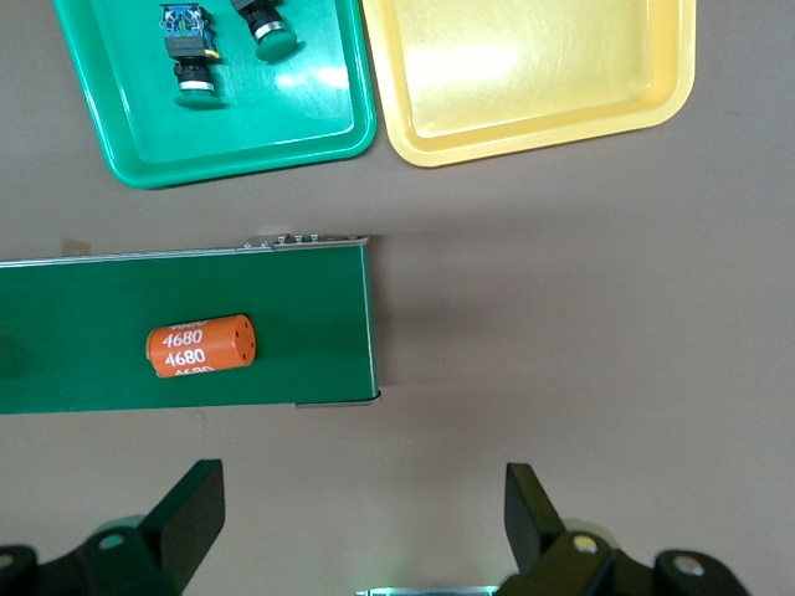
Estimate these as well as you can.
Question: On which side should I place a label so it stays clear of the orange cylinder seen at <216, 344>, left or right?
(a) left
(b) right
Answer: b

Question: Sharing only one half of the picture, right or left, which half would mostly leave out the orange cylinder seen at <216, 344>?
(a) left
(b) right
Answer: b

